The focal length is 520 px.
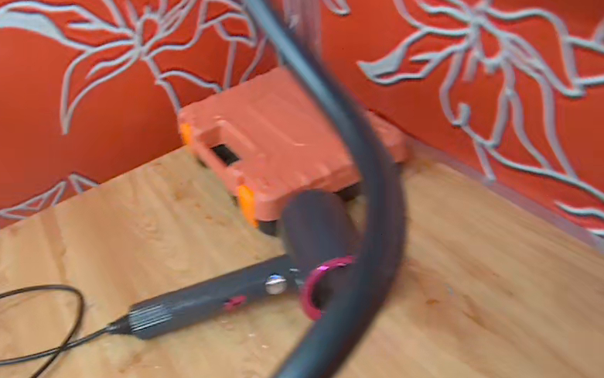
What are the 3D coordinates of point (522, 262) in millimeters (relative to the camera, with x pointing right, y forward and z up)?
(197, 544, -67)

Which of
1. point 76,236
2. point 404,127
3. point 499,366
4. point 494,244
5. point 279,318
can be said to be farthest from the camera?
point 404,127

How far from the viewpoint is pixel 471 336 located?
479 mm

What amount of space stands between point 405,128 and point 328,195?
0.272m

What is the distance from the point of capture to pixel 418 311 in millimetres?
502

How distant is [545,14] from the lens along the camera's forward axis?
1.830 ft

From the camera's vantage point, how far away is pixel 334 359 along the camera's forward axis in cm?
6.9

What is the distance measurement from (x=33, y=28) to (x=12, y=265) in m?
0.289

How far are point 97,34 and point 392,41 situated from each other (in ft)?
1.287

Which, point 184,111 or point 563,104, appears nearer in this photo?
point 563,104

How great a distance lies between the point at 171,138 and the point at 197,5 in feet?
0.615

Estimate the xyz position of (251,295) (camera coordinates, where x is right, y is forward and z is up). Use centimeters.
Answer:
(-5.1, 48.9, -9.4)

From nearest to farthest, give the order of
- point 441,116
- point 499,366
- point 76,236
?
point 499,366, point 76,236, point 441,116

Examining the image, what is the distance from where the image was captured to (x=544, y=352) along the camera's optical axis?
18.24 inches

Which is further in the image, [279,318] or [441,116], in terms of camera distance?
[441,116]

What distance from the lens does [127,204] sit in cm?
67.7

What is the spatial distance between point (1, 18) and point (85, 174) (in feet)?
0.776

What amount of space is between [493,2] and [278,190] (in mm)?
274

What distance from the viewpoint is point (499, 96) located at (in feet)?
2.061

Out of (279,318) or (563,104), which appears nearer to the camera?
(279,318)

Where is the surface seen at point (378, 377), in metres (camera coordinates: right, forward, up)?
(0.059, 0.448, -0.147)

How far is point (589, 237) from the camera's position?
57.7 centimetres

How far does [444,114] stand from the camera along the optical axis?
0.703 metres
